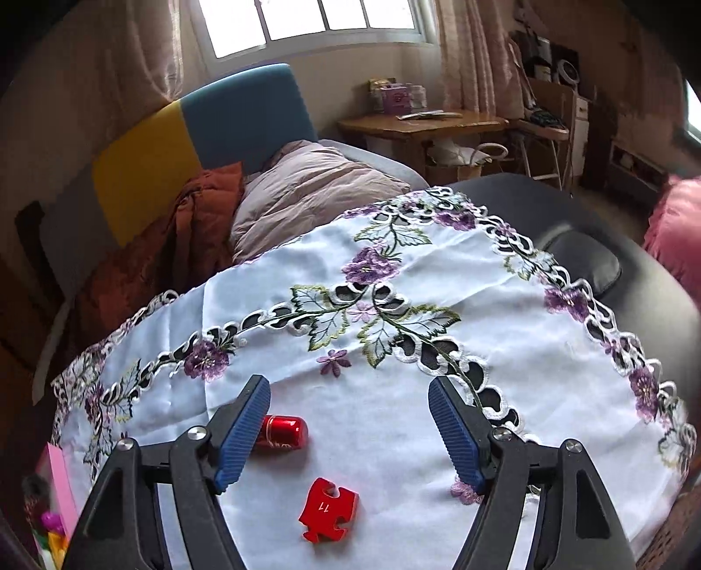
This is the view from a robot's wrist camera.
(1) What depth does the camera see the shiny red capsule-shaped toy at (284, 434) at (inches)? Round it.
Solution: 7 in from the camera.
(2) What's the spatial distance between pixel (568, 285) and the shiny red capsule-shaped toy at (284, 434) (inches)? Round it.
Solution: approx 13 in
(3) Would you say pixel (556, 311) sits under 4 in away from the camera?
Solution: no
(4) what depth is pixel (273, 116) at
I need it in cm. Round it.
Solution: It's 67 cm away.
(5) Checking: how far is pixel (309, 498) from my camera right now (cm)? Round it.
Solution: It's about 15 cm away.
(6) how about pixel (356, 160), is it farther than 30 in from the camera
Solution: no
